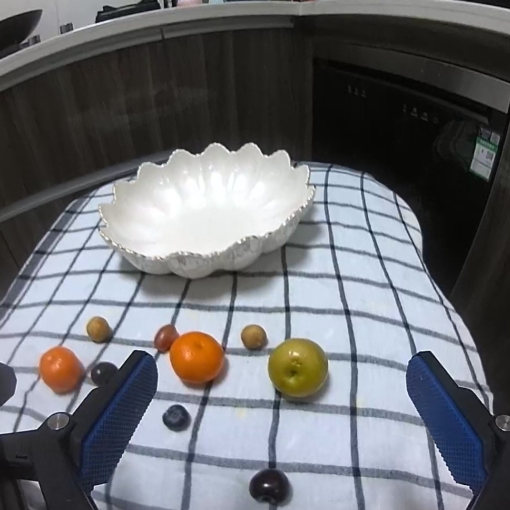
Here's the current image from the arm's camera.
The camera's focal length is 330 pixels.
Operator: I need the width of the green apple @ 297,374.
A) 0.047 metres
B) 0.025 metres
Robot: A) 0.047 metres
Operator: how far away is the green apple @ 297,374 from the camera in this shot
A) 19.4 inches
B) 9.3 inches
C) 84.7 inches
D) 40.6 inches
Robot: B) 9.3 inches
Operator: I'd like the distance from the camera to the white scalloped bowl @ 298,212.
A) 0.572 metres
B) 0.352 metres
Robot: B) 0.352 metres
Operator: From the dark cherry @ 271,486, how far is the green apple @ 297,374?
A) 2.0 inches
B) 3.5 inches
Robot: B) 3.5 inches
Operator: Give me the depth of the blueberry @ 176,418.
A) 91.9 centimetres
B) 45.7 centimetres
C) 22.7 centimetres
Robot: C) 22.7 centimetres
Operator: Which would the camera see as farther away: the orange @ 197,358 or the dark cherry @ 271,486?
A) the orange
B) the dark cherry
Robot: A) the orange
